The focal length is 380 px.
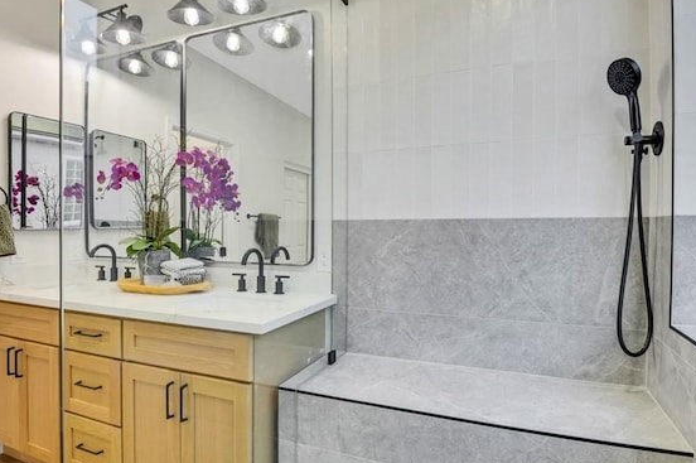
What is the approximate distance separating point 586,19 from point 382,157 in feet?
3.36

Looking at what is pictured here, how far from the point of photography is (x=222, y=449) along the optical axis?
1.45 metres

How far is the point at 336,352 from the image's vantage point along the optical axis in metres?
1.93

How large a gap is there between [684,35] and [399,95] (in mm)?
1071

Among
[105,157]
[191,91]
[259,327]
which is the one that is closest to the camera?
[259,327]

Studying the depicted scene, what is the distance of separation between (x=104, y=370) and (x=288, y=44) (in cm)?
171

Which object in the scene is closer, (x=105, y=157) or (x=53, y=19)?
(x=105, y=157)

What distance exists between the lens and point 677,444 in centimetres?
112

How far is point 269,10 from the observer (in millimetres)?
2023

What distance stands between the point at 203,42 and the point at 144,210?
0.96 m

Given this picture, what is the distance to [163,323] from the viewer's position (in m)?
1.47

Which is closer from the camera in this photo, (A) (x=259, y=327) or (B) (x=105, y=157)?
(A) (x=259, y=327)

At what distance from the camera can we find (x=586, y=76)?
1562mm

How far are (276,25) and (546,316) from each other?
1938mm

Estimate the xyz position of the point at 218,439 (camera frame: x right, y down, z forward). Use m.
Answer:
(-0.48, 0.78, 1.45)

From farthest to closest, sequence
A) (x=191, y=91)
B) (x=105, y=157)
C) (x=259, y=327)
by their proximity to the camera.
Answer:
1. (x=191, y=91)
2. (x=105, y=157)
3. (x=259, y=327)

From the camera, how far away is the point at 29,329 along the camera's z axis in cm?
181

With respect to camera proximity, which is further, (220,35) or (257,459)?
(220,35)

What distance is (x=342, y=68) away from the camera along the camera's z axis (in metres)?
1.99

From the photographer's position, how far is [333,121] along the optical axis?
78.3 inches

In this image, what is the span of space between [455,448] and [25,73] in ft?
8.98

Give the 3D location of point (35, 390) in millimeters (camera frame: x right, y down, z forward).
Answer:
(-1462, 745, 1845)

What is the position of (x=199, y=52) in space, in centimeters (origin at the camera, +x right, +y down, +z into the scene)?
(-78, -95, 205)
